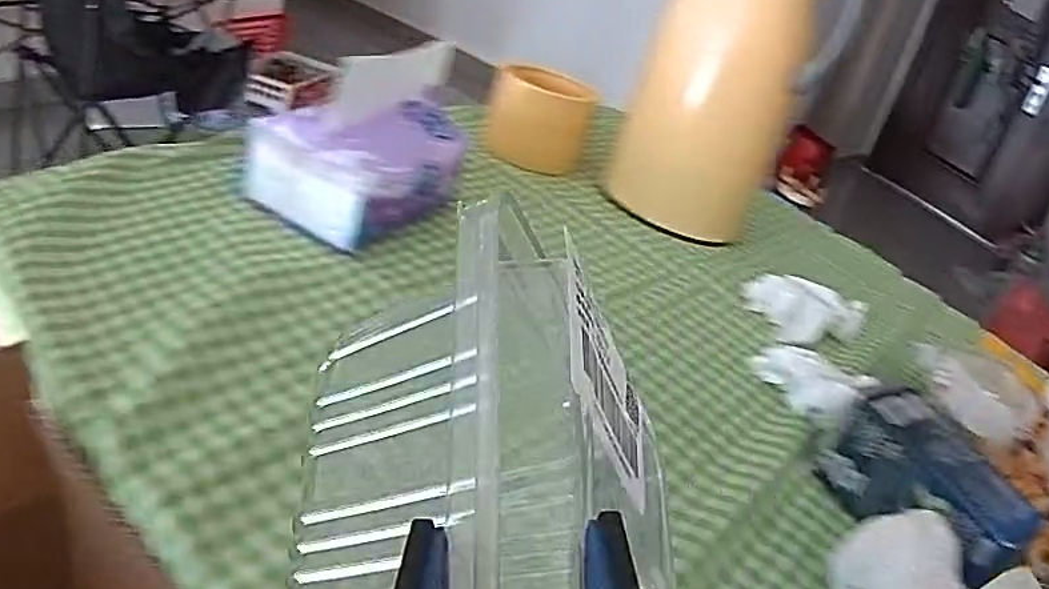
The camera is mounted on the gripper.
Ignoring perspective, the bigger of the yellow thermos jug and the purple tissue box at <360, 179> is the yellow thermos jug.
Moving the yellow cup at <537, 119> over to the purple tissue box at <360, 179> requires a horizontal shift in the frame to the left.
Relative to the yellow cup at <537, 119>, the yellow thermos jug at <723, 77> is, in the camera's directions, 14.8 cm right, 2.0 cm up and 7.4 cm back.
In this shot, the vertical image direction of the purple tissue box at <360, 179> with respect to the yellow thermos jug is down.
